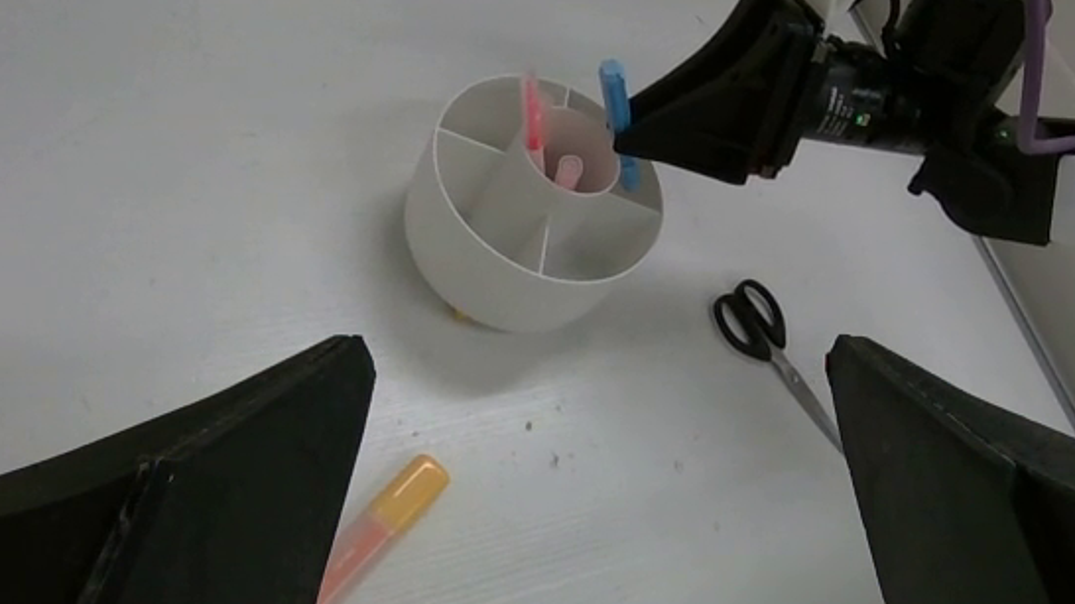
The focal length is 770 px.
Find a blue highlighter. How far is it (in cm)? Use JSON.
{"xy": [613, 83], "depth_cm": 43.2}
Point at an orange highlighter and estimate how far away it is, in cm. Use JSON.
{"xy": [398, 506], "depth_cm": 40.1}
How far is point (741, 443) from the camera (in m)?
0.548
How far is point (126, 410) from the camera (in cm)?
37.5
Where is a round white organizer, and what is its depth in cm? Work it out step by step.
Location: (520, 250)
Edge pixels: (436, 290), (605, 122)
Apparent size = sqrt((605 - 436)^2 + (290 - 122)^2) = 238 px
Physical size ≈ 14.1 cm
Depth = focal length * physical size / apparent size = 770 * 14.1 / 238 = 45.6 cm
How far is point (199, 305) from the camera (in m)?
0.415
